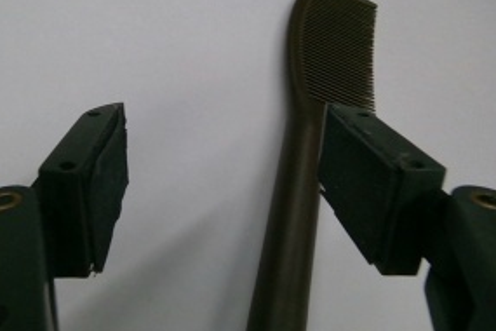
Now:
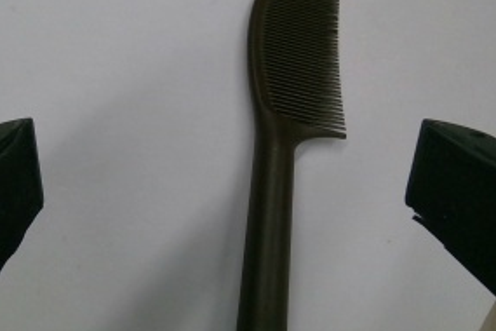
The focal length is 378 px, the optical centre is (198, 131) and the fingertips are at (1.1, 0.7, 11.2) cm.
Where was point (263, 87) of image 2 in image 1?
[300, 74]
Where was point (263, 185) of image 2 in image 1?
[295, 159]
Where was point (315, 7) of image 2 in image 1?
[353, 16]
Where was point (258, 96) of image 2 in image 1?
[294, 80]
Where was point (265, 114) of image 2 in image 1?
[300, 96]
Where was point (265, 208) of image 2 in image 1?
[295, 180]
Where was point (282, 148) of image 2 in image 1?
[316, 128]
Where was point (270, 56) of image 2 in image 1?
[308, 48]
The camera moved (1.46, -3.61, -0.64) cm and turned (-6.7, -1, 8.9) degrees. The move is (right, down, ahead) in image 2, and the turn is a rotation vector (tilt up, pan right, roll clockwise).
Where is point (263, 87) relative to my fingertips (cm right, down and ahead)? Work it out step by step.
In image 1: (300, 74)
Lens distortion: small
With the camera's turn undone = (300, 74) rotated by (6.7, 1, -8.9) degrees = (296, 11)
Parallax in y = 11 - 87 = -76 px
Pixels from centre = 11 - 131 = -120 px
Depth = (focal length * move down - pixels from centre * move ahead) / parallax = (378 * (-3.61) - (-120) * (-0.64)) / (-76) = (-1364.58 - 76.8) / (-76) = -1441.38 / (-76) = 19.0 cm
Right of the camera = (x - centre x) * depth / focal length = (263 - 198) * 19.0 / 378 = 3.3 cm
Down from the camera = (y - centre y) * depth / focal length = (87 - 131) * 19.0 / 378 = -2.2 cm
Offset = (right, down, depth) - fingertips = (3.3, -2.2, 19.0) - (1.1, 0.7, 11.2) = (2.2, -2.9, 7.8) cm
Would closing now pinch that exact spot? no
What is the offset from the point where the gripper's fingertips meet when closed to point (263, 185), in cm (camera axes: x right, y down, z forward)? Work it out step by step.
In image 1: (295, 159)
Lens distortion: small
With the camera's turn undone = (295, 159) rotated by (6.7, 1, -8.9) degrees = (302, 99)
Parallax in y = 99 - 185 = -86 px
Pixels from centre = 99 - 131 = -32 px
Depth = (focal length * move down - pixels from centre * move ahead) / parallax = (378 * (-3.61) - (-32) * (-0.64)) / (-86) = (-1364.58 - 20.48) / (-86) = -1385.06 / (-86) = 16.1 cm
Right of the camera = (x - centre x) * depth / focal length = (263 - 198) * 16.1 / 378 = 2.8 cm
Down from the camera = (y - centre y) * depth / focal length = (185 - 131) * 16.1 / 378 = 2.3 cm
Offset = (right, down, depth) - fingertips = (2.8, 2.3, 16.1) - (1.1, 0.7, 11.2) = (1.7, 1.6, 4.9) cm
Would closing now pinch that exact spot? no
